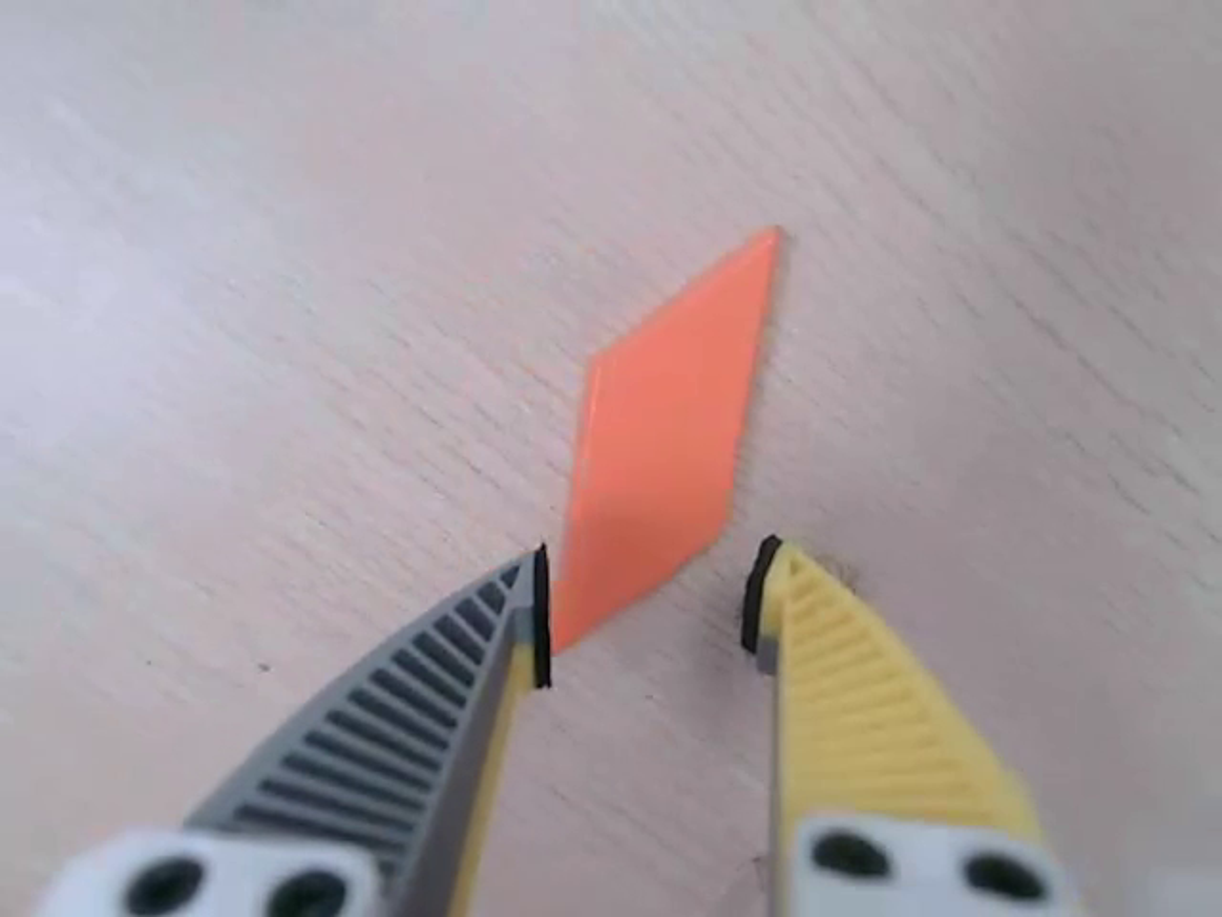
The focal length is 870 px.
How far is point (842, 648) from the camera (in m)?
0.103
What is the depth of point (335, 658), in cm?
14.2
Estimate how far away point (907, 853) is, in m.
0.074
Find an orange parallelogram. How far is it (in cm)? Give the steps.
Pixel: (659, 447)
Opposite edges: (578, 435), (733, 476)
Span in pixels = sqrt((733 - 578)**2 + (476 - 435)**2) = 160 px
Real span ~ 2.5 cm
Distance = focal length * real span / span in pixels = 870 * 2.5 / 160 = 13.6 cm
